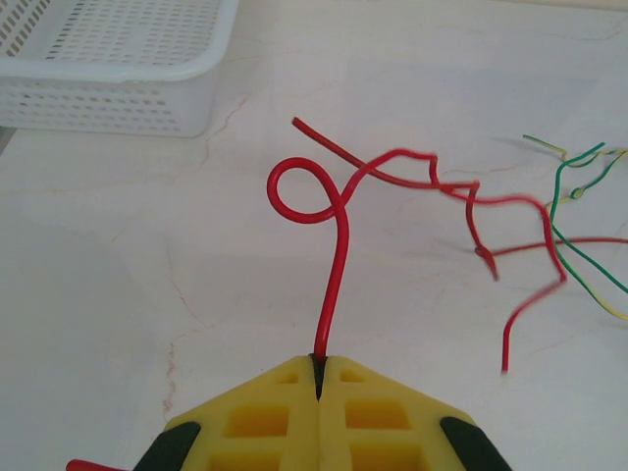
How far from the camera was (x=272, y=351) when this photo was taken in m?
0.269

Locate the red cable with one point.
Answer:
(339,265)

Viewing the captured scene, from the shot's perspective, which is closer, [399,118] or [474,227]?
[474,227]

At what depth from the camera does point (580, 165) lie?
365mm

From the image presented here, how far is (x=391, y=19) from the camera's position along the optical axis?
465 mm

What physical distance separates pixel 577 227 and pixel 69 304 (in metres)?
0.413

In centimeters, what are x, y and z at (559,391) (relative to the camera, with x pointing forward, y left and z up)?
(26.5, -17.0, -10.8)

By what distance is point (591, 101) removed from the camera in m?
0.410

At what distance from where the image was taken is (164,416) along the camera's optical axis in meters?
0.246

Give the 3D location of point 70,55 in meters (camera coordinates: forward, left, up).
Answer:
(0.401, 0.257, 0.189)

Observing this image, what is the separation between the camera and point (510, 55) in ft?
1.449

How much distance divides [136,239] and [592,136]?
17.34 inches

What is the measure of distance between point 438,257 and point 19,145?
38.1cm

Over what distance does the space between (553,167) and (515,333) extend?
177 mm

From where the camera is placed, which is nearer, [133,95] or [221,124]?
[133,95]

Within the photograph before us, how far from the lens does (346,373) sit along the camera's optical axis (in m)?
0.082

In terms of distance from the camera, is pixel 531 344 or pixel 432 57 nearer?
pixel 531 344

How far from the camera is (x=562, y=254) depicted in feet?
1.041
